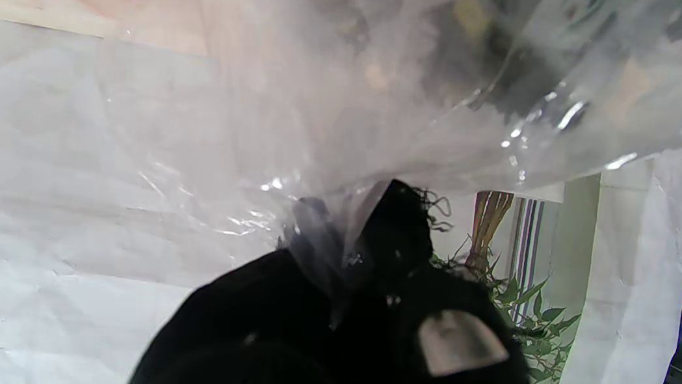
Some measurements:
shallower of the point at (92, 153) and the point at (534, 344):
the point at (92, 153)
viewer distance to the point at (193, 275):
393 mm
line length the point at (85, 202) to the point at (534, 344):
556 mm
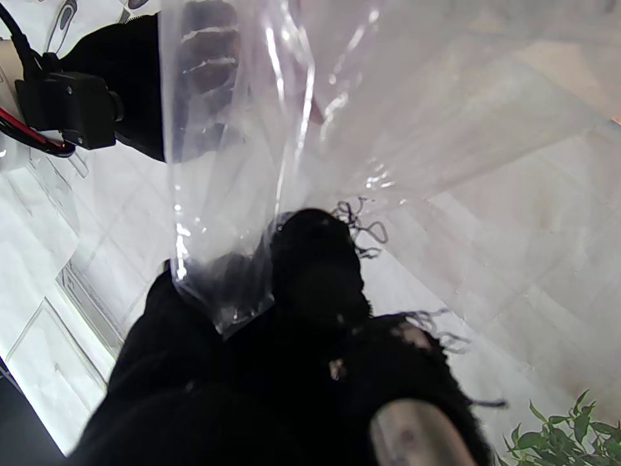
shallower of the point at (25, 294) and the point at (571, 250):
the point at (571, 250)
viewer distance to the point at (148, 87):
235 mm
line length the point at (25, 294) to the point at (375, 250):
645 mm
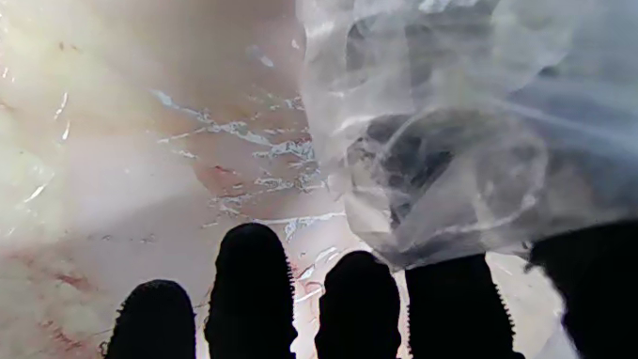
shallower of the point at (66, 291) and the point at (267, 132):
the point at (66, 291)
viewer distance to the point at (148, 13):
207 mm
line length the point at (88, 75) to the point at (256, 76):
77 mm
